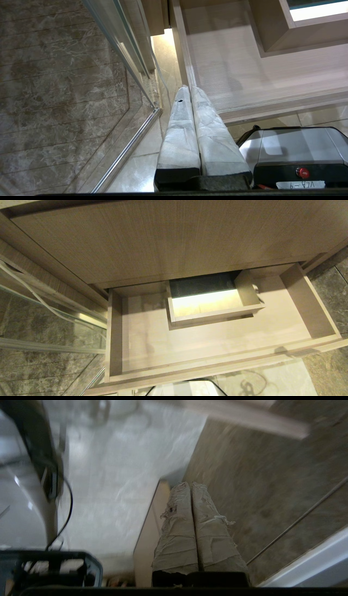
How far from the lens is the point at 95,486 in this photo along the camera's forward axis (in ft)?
2.66

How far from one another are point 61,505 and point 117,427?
0.49 metres

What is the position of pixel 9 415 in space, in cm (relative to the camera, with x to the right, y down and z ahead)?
(-35.7, -17.7, 37.2)

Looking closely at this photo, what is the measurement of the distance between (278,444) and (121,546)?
3.658 feet

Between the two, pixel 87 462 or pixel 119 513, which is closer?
pixel 87 462

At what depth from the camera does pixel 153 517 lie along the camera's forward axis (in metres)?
0.99

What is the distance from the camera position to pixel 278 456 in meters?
0.45

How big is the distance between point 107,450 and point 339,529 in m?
0.73

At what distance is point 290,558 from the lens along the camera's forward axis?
0.41 meters

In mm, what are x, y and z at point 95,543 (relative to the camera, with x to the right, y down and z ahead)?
(-508, 293, 1116)

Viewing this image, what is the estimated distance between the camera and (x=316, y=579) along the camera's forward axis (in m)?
0.42

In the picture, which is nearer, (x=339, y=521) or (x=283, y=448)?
(x=339, y=521)

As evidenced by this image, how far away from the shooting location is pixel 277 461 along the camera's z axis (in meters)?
0.45

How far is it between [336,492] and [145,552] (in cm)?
101.4

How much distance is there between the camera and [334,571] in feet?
1.27

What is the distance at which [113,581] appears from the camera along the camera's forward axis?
1.43 metres

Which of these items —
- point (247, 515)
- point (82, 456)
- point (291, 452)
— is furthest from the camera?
point (82, 456)

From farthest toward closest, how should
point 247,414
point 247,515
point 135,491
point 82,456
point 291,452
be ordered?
point 135,491 → point 82,456 → point 247,515 → point 291,452 → point 247,414

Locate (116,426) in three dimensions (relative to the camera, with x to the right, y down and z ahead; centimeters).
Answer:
(-21.6, -26.5, 64.0)

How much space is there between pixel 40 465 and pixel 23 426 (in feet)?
0.32

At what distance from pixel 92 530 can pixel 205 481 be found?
725 mm

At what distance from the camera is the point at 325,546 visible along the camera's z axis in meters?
0.35

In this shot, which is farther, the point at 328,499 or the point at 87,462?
the point at 87,462
